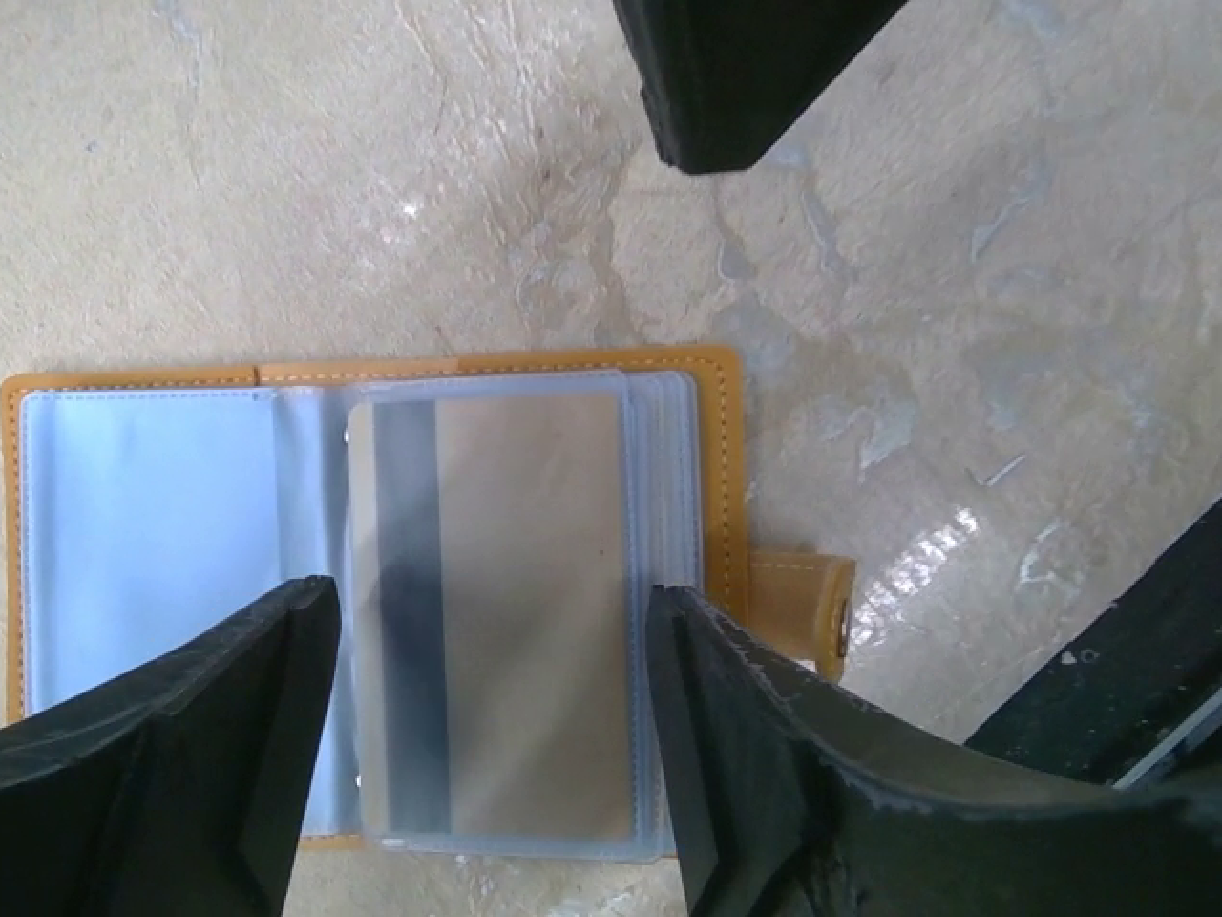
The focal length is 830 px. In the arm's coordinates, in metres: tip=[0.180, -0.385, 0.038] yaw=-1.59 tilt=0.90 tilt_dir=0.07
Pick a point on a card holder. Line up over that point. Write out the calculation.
Card holder: at (170, 554)
Going straight down, the gripper lands at: (502, 591)
Gap right in the image ≈ -0.071 m
Gap up in the image ≈ 0.006 m
Image right, in the arm's axes = (cos(yaw), sin(yaw)) = (cos(-1.59), sin(-1.59)) = (-0.019, -1.000)
Image up, in the arm's axes = (-sin(yaw), cos(yaw)) = (1.000, -0.019)
Move = gap right × image right + gap up × image up = -0.071 × (-0.019, -1.000) + 0.006 × (1.000, -0.019) = (0.007, 0.071) m
Target = tip + move = (0.180, -0.385) + (0.007, 0.071) = (0.187, -0.314) m
Length of the move = √(0.007² + 0.071²) = 0.071 m
Lined up to begin with (within 0.02 m)? 0.071 ≥ 0.02, so no
